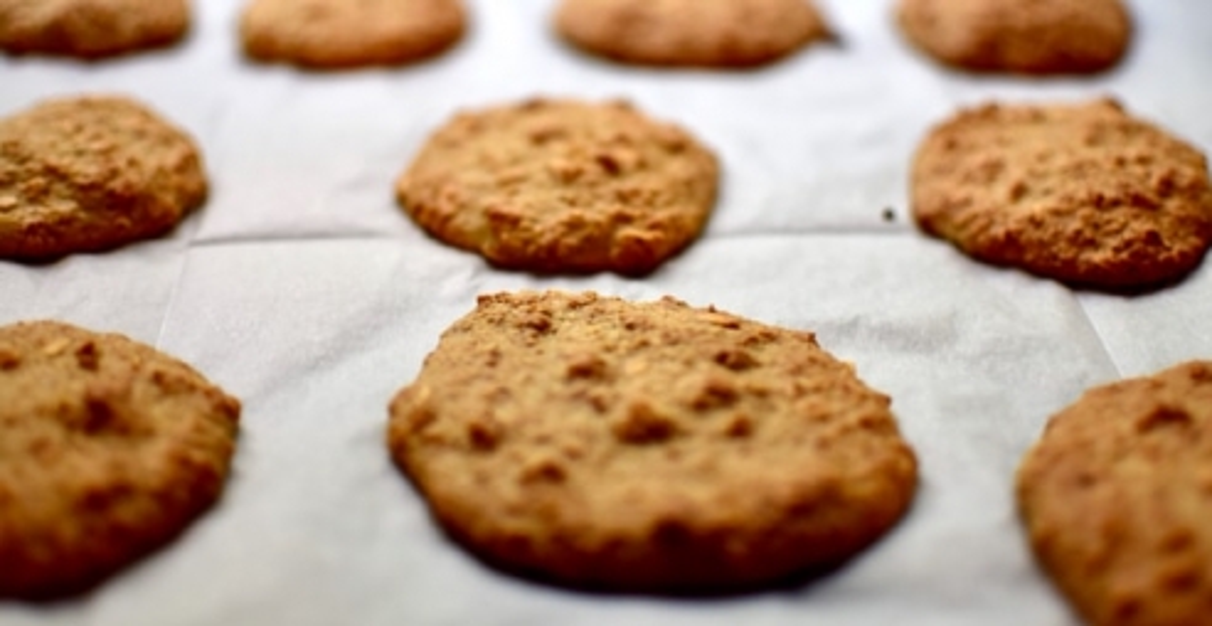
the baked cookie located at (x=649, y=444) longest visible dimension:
2.9 in
